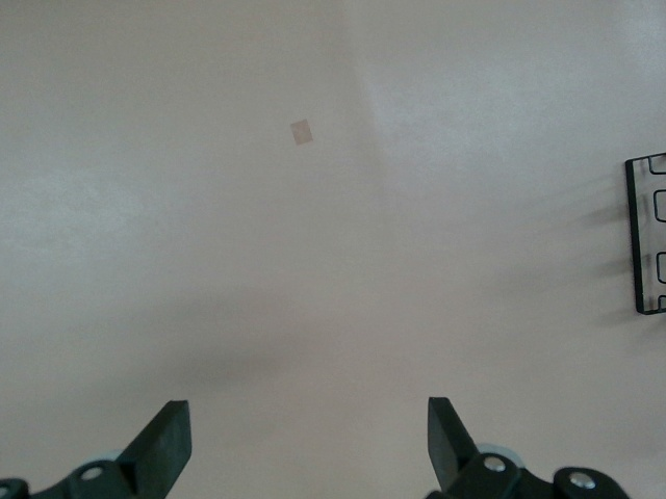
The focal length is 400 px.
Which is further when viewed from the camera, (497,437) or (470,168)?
(497,437)

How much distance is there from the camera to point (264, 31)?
1.746 ft

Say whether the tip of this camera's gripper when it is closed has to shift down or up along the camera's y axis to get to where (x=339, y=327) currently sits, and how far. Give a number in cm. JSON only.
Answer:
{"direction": "down", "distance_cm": 4.5}

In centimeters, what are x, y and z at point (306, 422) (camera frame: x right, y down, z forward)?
(-4.4, 25.1, 59.9)

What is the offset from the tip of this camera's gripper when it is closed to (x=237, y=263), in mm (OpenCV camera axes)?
(-128, -49, 404)

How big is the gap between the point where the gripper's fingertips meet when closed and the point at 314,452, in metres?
0.501

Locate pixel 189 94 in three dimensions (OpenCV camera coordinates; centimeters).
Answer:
(-19.7, -21.5, 53.9)

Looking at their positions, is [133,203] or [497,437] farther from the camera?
[497,437]

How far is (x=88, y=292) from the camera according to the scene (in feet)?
1.863

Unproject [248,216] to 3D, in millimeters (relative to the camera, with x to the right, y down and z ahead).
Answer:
(-122, -52, 561)

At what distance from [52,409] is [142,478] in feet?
2.022

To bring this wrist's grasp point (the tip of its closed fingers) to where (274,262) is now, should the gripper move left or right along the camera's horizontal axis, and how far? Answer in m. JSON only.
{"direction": "left", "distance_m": 0.077}

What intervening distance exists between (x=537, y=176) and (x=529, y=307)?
18.9 centimetres

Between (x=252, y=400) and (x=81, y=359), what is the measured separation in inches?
9.99

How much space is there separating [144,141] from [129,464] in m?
0.522

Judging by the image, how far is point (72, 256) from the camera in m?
0.561

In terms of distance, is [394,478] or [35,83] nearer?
[35,83]

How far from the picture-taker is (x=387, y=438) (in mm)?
604

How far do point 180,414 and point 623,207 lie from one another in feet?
2.120

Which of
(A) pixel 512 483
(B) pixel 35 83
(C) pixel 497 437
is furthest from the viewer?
(C) pixel 497 437

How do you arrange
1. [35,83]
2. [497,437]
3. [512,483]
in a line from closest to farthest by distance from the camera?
[512,483] → [35,83] → [497,437]

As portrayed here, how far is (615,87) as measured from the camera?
552 mm

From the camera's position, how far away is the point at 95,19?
0.525 m

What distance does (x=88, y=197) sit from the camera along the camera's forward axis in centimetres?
55.2

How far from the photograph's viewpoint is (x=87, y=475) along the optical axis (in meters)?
0.102

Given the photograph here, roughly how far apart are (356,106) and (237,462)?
1.792 feet

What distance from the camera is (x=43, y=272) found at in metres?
0.563
